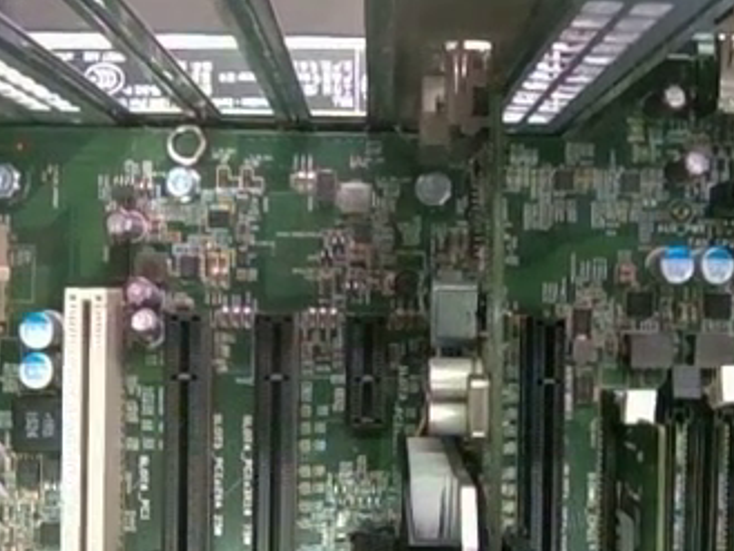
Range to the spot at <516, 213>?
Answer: About 207 millimetres
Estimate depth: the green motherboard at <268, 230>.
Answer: About 207 millimetres
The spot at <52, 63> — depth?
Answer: About 157 millimetres
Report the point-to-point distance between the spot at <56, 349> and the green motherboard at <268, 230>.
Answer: About 55 millimetres
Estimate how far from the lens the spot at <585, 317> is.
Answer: About 206 millimetres
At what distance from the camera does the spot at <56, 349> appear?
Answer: About 203 millimetres
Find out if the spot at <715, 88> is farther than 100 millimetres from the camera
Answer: Yes
